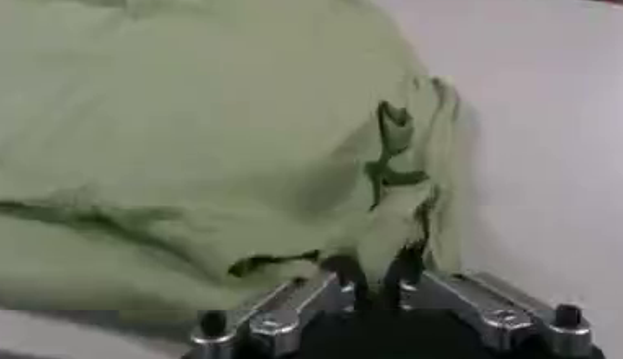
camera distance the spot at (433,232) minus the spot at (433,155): -0.057 m
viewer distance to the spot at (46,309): 0.243 m
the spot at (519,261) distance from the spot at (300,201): 0.120 m
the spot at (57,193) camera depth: 0.283 m
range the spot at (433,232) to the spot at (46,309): 0.175 m
